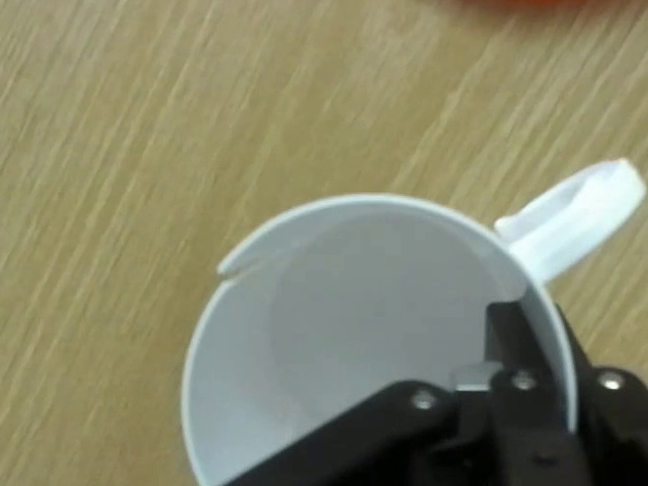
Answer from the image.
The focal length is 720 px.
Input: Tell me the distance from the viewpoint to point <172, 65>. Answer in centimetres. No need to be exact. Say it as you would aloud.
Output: twenty-two centimetres
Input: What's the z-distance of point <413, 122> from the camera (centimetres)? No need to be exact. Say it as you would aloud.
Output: twenty-one centimetres
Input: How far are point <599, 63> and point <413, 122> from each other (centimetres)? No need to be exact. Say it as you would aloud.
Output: five centimetres
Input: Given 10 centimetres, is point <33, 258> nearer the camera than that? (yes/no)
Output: no
